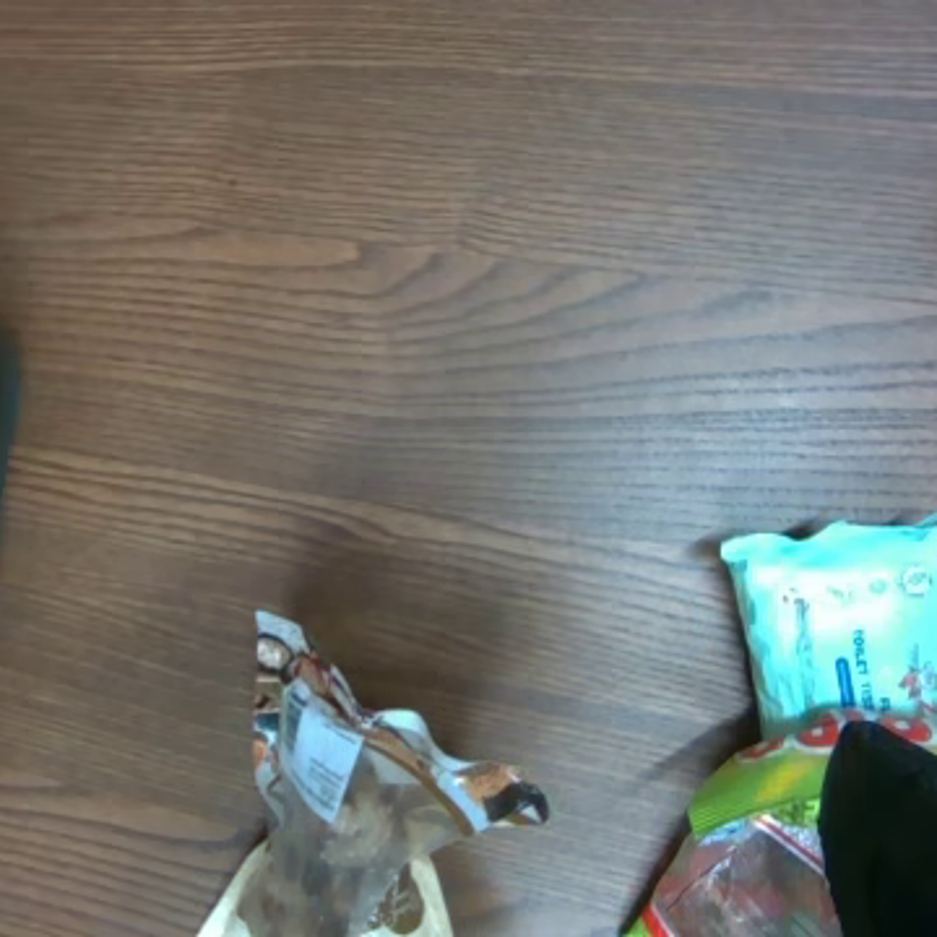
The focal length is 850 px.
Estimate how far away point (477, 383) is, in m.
0.389
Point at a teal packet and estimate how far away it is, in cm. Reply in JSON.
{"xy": [839, 589], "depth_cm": 32.4}
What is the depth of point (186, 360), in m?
0.415
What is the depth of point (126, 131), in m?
0.428
